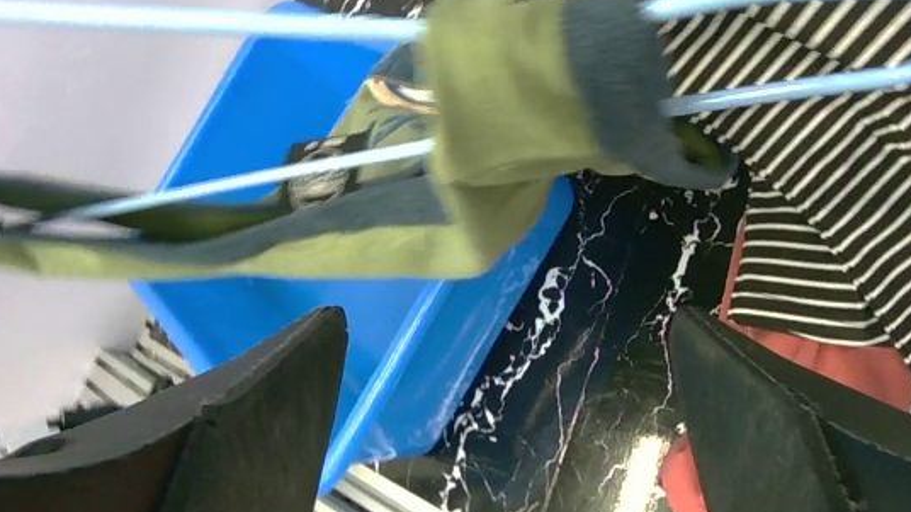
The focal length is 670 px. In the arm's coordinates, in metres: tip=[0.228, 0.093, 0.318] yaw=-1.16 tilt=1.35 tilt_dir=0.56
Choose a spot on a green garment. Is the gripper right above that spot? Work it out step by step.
Green garment: pixel (548, 84)
Spot straight below the gripper: (799, 452)
Offset right in the image ≈ 0.031 m (as if seen from straight overhead; perspective puts the point's pixel left of the landing spot)
Offset up in the image ≈ 0.031 m
Image right, in the arm's axes = (cos(yaw), sin(yaw)) = (cos(-1.16), sin(-1.16)) = (0.399, -0.917)
Image up, in the arm's axes = (-sin(yaw), cos(yaw)) = (0.917, 0.399)
Move = offset right * image right + offset up * image up = 0.031 * (0.399, -0.917) + 0.031 * (0.917, 0.399) = (0.041, -0.016) m
New position = tip + move = (0.228, 0.093) + (0.041, -0.016) = (0.269, 0.077) m
Distance to move = sqrt(0.041^2 + (-0.016)^2) = 0.044 m
Lined up (within 0.02 m)? 0.044 >= 0.02, so no
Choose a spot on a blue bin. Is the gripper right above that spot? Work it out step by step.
Blue bin: pixel (424, 335)
Spot straight below the gripper: (799, 452)
Offset right in the image ≈ -0.194 m
Offset up in the image ≈ 0.076 m
Image right, in the arm's axes = (cos(yaw), sin(yaw)) = (cos(-1.16), sin(-1.16)) = (0.399, -0.917)
Image up, in the arm's axes = (-sin(yaw), cos(yaw)) = (0.917, 0.399)
Move = offset right * image right + offset up * image up = -0.194 * (0.399, -0.917) + 0.076 * (0.917, 0.399) = (-0.008, 0.208) m
New position = tip + move = (0.228, 0.093) + (-0.008, 0.208) = (0.220, 0.301) m
Distance to move = sqrt((-0.008)^2 + 0.208^2) = 0.208 m
Lined up (within 0.02 m)? 0.208 >= 0.02, so no
